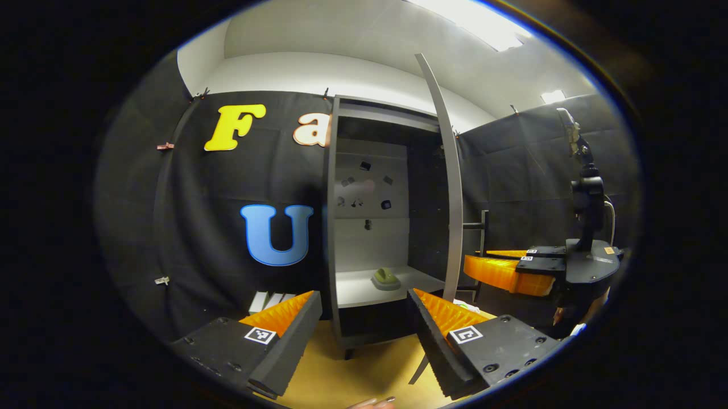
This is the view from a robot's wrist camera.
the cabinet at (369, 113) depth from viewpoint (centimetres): 47
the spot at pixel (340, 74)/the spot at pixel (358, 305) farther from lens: spot at pixel (340, 74)
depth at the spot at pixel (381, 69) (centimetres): 124
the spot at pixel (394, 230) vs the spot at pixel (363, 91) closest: spot at pixel (394, 230)
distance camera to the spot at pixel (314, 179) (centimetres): 88
